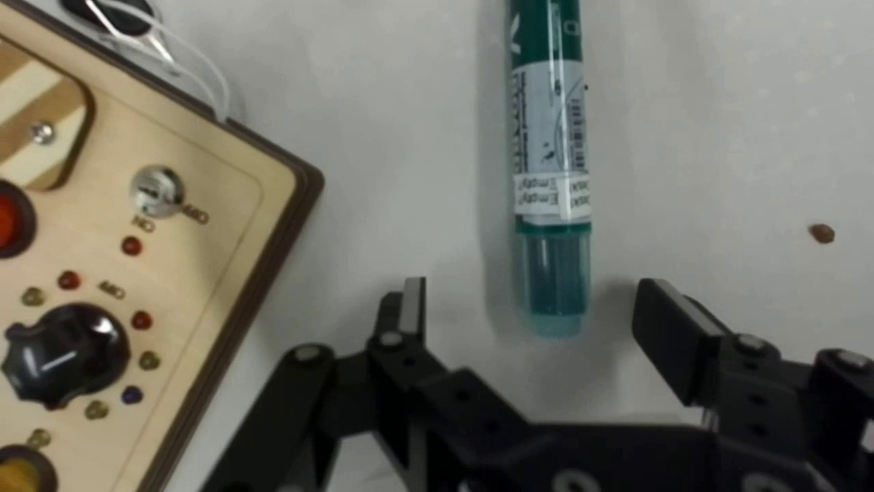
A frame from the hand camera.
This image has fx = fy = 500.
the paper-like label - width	0.021 metres
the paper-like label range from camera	0.146 metres
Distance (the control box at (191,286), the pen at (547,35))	0.126 metres
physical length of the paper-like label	0.047 metres
